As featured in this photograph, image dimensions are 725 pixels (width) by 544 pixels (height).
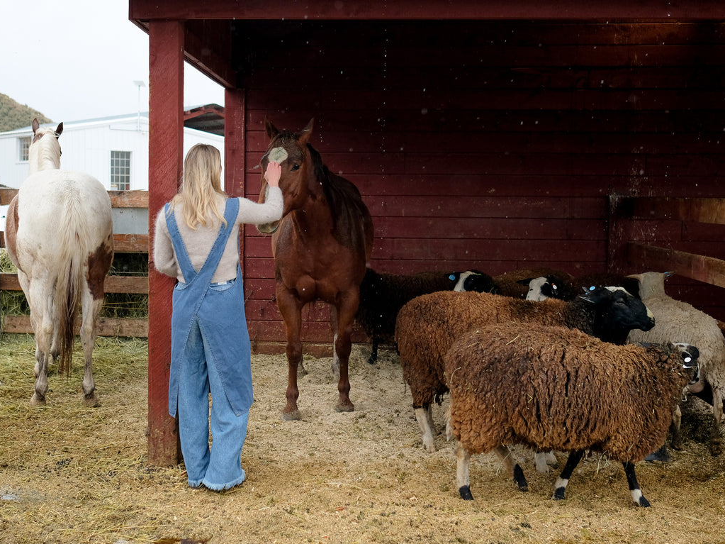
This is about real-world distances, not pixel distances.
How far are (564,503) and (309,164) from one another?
3.24m

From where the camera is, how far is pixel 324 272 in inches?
248

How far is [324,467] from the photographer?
4.86m

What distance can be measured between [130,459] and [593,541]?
3.12 metres

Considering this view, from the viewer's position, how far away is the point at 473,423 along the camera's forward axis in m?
4.10

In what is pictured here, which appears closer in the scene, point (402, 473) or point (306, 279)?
point (402, 473)

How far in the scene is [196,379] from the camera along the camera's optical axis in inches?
175

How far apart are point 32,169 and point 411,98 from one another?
4.30 m

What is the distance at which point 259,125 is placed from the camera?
8.44 meters

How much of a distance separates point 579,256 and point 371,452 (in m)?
4.33

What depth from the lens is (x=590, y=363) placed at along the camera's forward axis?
414cm

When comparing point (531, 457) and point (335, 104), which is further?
point (335, 104)

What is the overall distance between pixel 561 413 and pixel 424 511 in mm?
993

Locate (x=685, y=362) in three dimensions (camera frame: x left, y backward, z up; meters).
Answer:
(-2.00, -4.24, -0.56)

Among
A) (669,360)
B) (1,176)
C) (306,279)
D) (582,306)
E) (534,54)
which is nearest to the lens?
(669,360)

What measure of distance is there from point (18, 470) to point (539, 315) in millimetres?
3883

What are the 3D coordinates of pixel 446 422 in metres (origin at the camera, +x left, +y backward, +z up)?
(-0.69, -5.62, -1.23)

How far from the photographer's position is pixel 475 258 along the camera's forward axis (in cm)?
843

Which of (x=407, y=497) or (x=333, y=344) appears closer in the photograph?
(x=407, y=497)

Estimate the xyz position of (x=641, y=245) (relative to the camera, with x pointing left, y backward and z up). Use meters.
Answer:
(-3.09, -7.58, 0.30)

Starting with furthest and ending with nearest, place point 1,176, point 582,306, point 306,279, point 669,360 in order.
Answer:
point 1,176, point 306,279, point 582,306, point 669,360

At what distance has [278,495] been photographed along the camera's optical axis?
170 inches

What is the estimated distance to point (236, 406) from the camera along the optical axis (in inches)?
173
